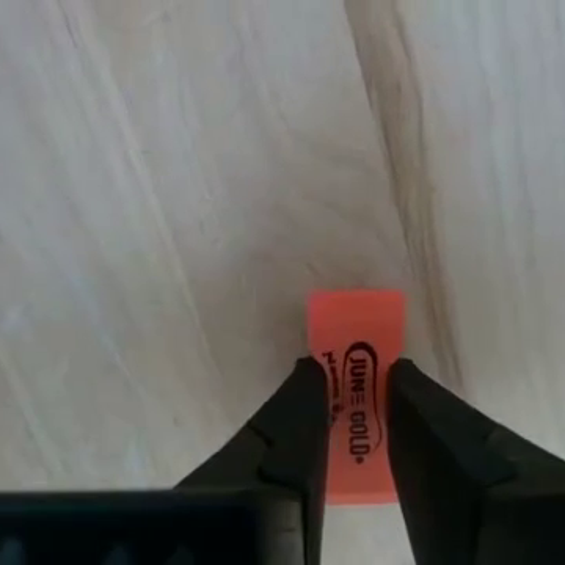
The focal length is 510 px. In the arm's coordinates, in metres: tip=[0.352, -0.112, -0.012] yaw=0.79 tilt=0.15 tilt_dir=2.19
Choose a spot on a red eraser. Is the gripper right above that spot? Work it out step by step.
Red eraser: pixel (355, 349)
Going straight down, the gripper lands at: (349, 376)
Offset right in the image ≈ 0.001 m
Offset up in the image ≈ 0.008 m
Image right, in the arm's axes = (cos(yaw), sin(yaw)) = (cos(0.79), sin(0.79)) = (0.704, 0.710)
Image up, in the arm's axes = (-sin(yaw), cos(yaw)) = (-0.710, 0.704)
Move = offset right × image right + offset up × image up = 0.001 × (0.704, 0.710) + 0.008 × (-0.710, 0.704) = (-0.005, 0.006) m
New position = tip + move = (0.352, -0.112) + (-0.005, 0.006) = (0.347, -0.106) m
Length of the move = √((-0.005)² + 0.006²) = 0.008 m
Lined up (within 0.02 m)? 0.008 < 0.02, so yes
